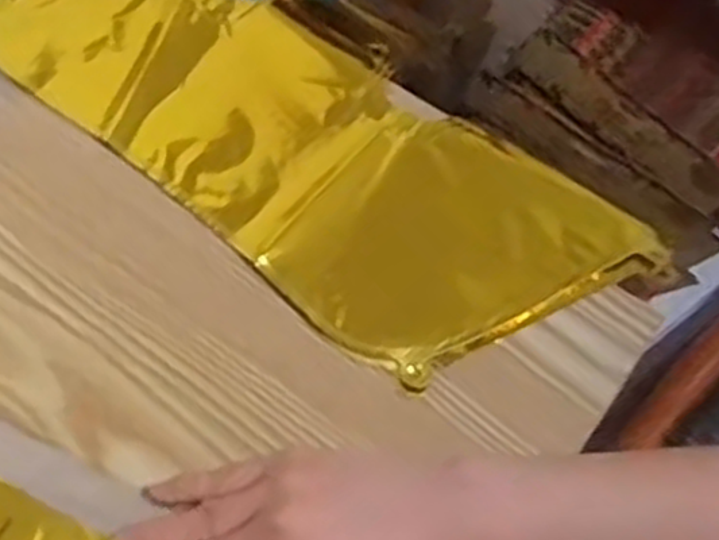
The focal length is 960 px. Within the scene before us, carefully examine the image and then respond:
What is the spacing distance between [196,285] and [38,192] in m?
0.106

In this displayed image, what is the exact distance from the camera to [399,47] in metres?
0.800

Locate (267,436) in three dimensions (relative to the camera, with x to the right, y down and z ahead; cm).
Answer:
(-4.5, 8.0, 46.5)

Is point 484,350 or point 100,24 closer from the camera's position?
point 484,350

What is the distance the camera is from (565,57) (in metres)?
0.827

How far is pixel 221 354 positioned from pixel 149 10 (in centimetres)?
23.5

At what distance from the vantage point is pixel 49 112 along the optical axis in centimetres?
53.6

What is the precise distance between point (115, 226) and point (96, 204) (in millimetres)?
18

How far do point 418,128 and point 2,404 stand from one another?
0.935 feet

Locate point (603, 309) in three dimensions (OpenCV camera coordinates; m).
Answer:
(0.125, 0.020, 0.537)

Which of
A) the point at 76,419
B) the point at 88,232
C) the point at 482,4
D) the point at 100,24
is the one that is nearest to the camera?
the point at 76,419

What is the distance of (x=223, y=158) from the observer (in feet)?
1.785

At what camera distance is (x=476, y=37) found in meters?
0.816

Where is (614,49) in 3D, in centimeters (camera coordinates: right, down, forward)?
(24.4, -21.7, 98.7)

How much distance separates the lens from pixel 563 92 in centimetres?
85.6

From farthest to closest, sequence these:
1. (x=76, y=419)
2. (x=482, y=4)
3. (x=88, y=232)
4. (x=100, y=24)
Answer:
(x=482, y=4)
(x=100, y=24)
(x=88, y=232)
(x=76, y=419)

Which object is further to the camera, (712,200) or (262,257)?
(712,200)

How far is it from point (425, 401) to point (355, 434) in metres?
0.040

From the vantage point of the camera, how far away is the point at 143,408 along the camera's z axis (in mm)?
460

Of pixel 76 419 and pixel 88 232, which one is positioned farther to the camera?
pixel 88 232

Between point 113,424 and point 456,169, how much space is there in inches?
9.80

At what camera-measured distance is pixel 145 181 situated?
527 mm

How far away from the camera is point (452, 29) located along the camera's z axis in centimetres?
80.5
